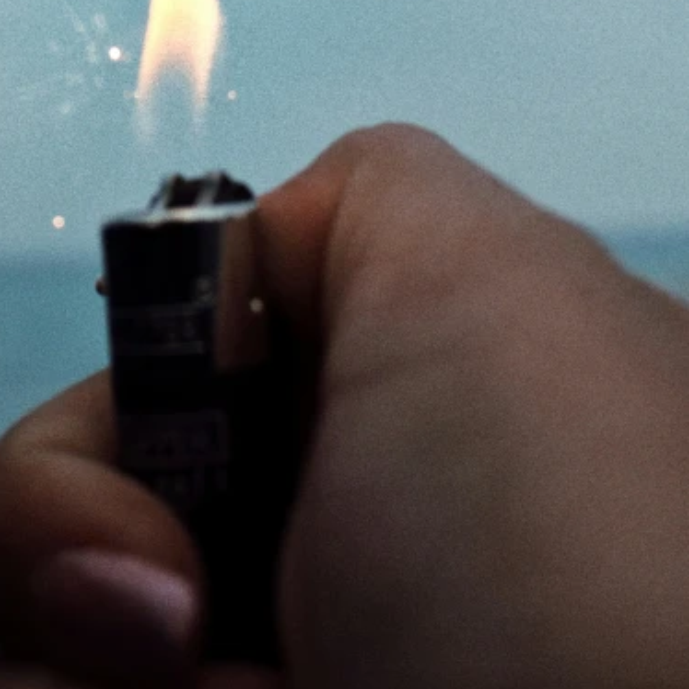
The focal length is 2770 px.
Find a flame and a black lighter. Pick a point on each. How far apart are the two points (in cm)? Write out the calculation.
Flame: at (181, 30), depth ≈ 44.9 cm
Black lighter: at (205, 391), depth ≈ 37.2 cm
Offset in the image plane ≈ 4.8 cm
Depth offset = 44.9 - 37.2 = 7.7 cm
Total distance = sqrt(offset in the image plane^2 + depth offset^2) = sqrt(4.8^2 + 7.7^2) = 9.1 cm
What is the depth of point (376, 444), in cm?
37.6
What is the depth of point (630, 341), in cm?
37.3
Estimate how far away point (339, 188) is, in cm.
42.7
